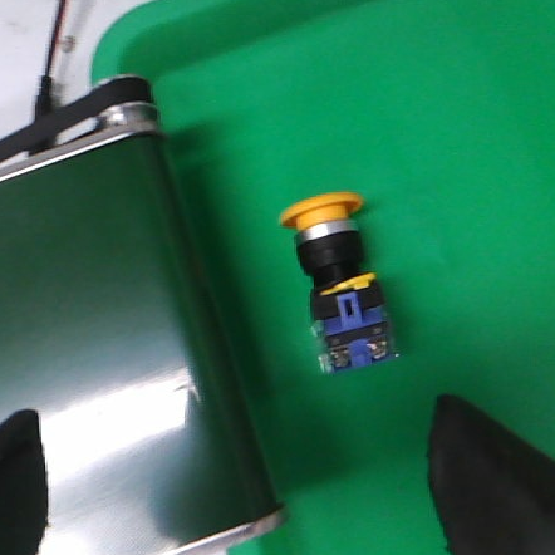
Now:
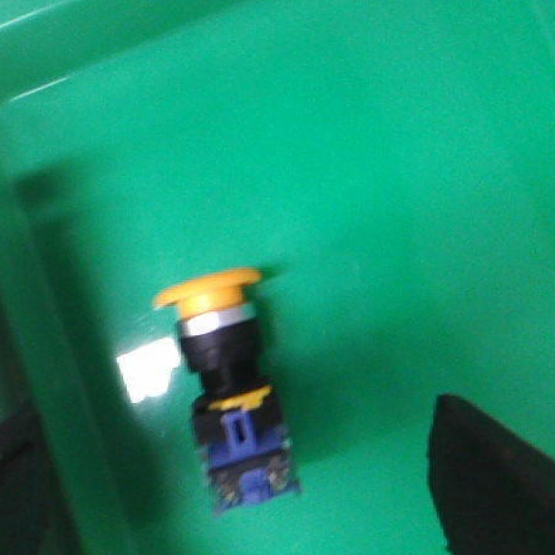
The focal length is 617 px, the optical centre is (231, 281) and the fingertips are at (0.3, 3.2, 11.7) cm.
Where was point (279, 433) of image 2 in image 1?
[379, 313]
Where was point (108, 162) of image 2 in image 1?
[239, 124]
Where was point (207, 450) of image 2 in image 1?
[322, 324]
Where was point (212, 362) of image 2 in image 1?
[327, 259]
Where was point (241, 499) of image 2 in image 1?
[350, 362]
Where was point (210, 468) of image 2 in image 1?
[325, 337]
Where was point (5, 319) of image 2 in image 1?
[181, 214]
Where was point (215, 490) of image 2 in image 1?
[329, 355]
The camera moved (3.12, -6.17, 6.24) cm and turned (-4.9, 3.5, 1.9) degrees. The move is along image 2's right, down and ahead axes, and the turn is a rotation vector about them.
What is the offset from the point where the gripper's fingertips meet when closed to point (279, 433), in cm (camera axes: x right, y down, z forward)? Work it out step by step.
Match in image 1: (379, 313)
Lens distortion: small
With the camera's turn undone = (379, 313) rotated by (4.9, -3.5, -1.9) degrees = (340, 256)
Disparity in y = 256 - 433 = -177 px
Pixels from centre = 256 - 281 = -25 px
Depth = (focal length × move down - pixels from centre × move ahead) / disparity = (617 × (-6.17) - (-25) × 6.24) / (-177) = (-3806.89 - (-156)) / (-177) = -3650.89 / (-177) = 20.6 cm
Right of the camera = (x - centre x) × depth / focal length = (279 - 231) × 20.6 / 617 = 1.6 cm
Down from the camera = (y - centre y) × depth / focal length = (433 - 281) × 20.6 / 617 = 5.1 cm
Offset = (right, down, depth) - fingertips = (1.6, 5.1, 20.6) - (0.3, 3.2, 11.7) = (1.3, 1.9, 8.9) cm
Is that point where the fingertips would close? no
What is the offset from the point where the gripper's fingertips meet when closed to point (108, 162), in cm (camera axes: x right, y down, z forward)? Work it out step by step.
Match in image 1: (239, 124)
Lens distortion: small
With the camera's turn undone = (239, 124) rotated by (4.9, -3.5, -1.9) degrees = (195, 67)
Disparity in y = 67 - 162 = -95 px
Pixels from centre = 67 - 281 = -214 px
Depth = (focal length × move down - pixels from centre × move ahead) / disparity = (617 × (-6.17) - (-214) × 6.24) / (-95) = (-3806.89 - (-1335.36)) / (-95) = -2471.53 / (-95) = 26.0 cm
Right of the camera = (x - centre x) × depth / focal length = (108 - 231) × 26.0 / 617 = -5.2 cm
Down from the camera = (y - centre y) × depth / focal length = (162 - 281) × 26.0 / 617 = -5.0 cm
Offset = (right, down, depth) - fingertips = (-5.2, -5.0, 26.0) - (0.3, 3.2, 11.7) = (-5.5, -8.2, 14.3) cm
Is that point where the fingertips would close? no
